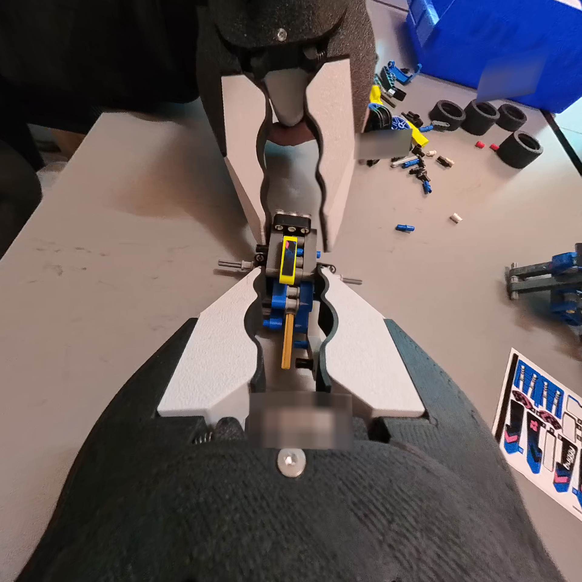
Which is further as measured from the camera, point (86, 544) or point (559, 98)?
point (559, 98)

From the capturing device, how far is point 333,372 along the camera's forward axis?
7.2 cm

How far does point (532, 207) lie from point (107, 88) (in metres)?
0.452

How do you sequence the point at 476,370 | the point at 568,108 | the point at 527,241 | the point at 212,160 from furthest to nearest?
the point at 568,108
the point at 527,241
the point at 212,160
the point at 476,370

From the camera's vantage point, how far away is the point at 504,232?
0.852 feet

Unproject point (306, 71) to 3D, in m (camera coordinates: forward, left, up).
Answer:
(0.146, -0.009, 0.131)

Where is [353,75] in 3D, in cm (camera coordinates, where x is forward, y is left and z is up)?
(13.3, -3.4, 11.8)

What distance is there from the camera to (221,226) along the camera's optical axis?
0.193 m

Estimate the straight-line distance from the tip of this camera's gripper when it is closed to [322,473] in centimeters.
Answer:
11.6

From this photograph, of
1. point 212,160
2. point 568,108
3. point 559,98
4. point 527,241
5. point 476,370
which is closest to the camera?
point 476,370

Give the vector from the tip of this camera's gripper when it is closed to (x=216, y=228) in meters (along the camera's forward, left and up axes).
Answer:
(0.039, 0.058, 0.035)

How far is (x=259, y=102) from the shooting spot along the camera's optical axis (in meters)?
0.140

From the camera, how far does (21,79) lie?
19.0 cm

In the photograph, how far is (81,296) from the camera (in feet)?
0.496

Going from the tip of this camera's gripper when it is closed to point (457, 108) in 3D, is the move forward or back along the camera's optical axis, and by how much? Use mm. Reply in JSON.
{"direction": "forward", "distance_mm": 172}

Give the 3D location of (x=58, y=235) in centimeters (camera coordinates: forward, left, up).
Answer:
(16.4, 15.6, 3.7)

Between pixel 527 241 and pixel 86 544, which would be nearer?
pixel 86 544

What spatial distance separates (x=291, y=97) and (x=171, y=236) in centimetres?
13.0

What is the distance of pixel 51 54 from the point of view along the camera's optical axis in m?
0.183

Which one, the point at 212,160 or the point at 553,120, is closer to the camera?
the point at 212,160

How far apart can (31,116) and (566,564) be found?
0.514 m

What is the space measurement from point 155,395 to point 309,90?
6.45 inches

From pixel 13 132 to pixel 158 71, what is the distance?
17.5cm

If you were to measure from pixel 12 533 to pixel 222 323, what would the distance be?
0.441 feet

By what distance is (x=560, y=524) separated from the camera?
0.496 feet

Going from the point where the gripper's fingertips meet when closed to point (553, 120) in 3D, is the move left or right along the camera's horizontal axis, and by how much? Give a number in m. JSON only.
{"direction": "right", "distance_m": 0.437}

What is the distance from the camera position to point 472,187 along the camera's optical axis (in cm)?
28.2
